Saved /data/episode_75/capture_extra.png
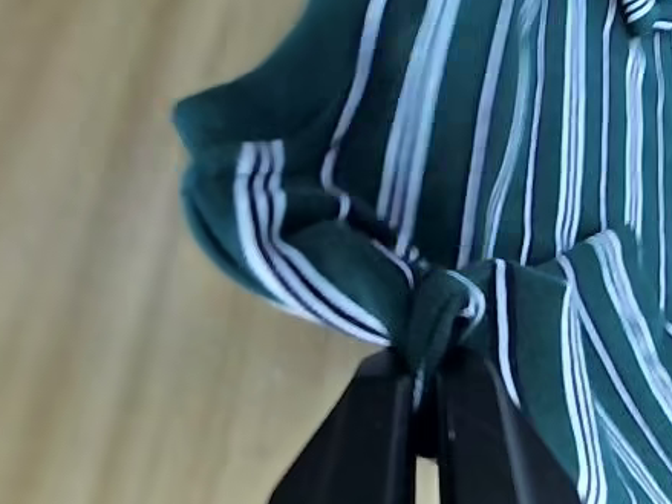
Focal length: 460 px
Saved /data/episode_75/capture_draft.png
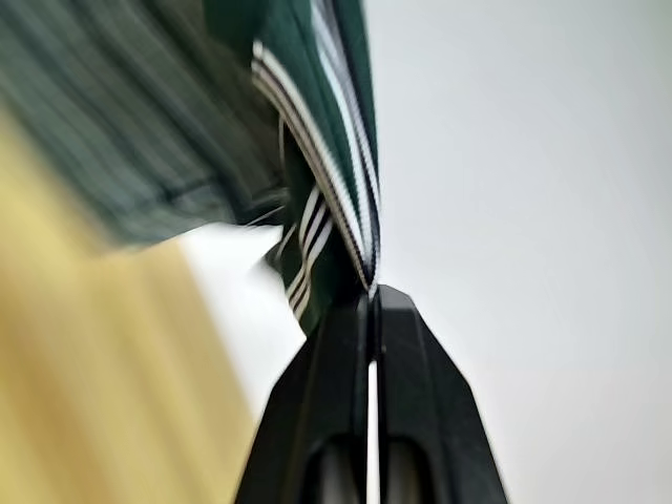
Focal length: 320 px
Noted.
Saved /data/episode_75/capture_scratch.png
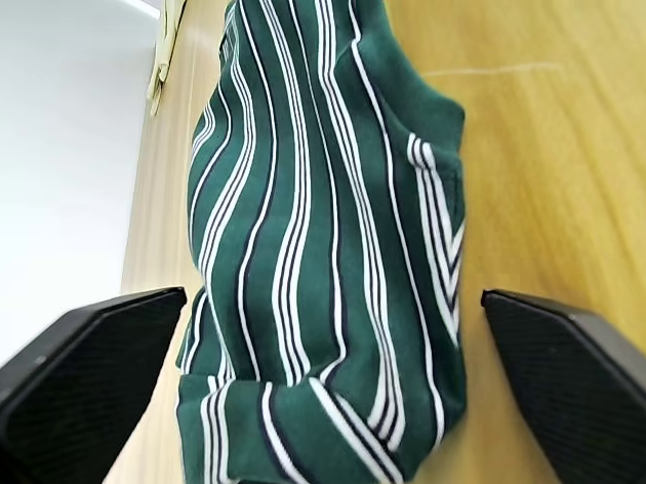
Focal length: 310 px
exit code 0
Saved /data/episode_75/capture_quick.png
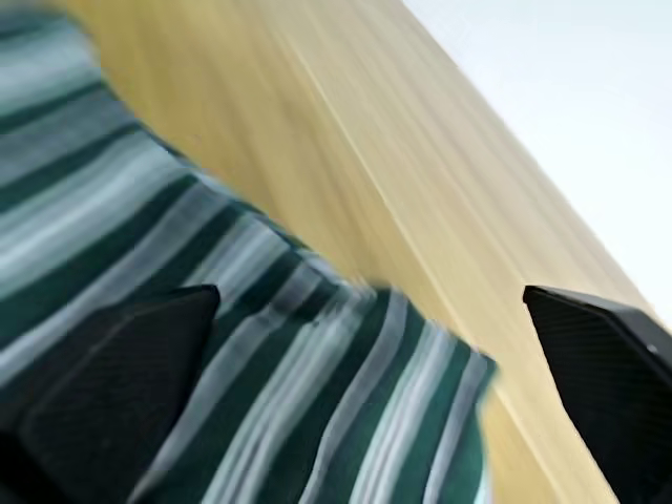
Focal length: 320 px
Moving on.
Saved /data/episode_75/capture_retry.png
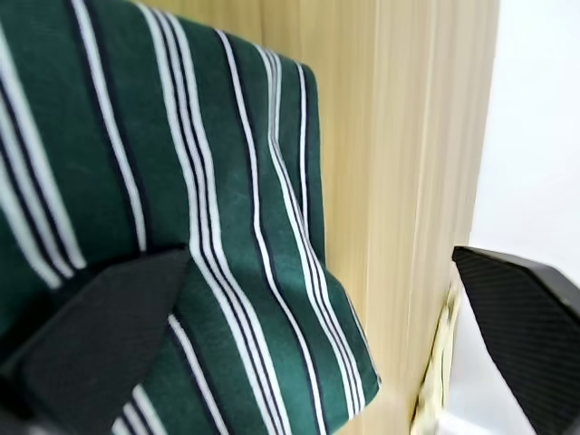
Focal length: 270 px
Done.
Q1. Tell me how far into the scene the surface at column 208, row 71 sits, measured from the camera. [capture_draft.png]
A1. 13.8 centimetres

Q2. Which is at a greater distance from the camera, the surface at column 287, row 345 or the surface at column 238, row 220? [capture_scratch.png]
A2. the surface at column 238, row 220

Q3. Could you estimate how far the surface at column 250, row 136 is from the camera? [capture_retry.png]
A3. 10.0 centimetres

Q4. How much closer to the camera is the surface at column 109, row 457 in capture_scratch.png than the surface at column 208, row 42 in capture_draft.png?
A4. 6.4 centimetres

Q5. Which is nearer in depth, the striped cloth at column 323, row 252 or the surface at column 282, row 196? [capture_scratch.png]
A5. the striped cloth at column 323, row 252

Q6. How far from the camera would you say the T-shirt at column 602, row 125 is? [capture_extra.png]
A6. 19.9 centimetres

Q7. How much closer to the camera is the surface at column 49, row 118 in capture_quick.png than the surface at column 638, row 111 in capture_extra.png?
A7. 8.0 centimetres

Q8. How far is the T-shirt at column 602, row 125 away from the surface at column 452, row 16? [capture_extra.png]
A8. 8.1 centimetres

